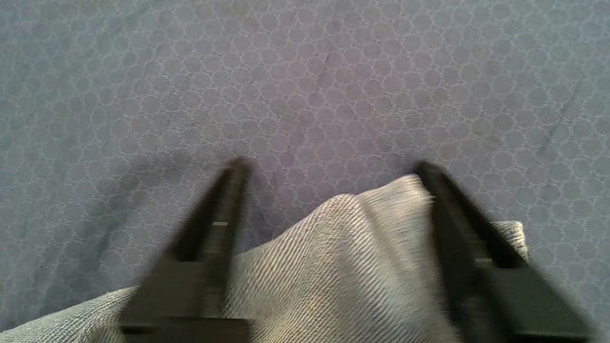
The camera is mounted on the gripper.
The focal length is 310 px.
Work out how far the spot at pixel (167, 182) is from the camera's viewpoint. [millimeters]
128 mm

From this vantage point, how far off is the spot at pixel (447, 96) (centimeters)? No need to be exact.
12 cm

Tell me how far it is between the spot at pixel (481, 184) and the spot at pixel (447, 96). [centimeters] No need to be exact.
4 cm

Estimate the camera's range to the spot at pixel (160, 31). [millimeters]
138 mm

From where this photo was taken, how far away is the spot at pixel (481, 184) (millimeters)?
119 mm

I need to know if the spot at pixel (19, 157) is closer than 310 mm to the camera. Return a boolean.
true

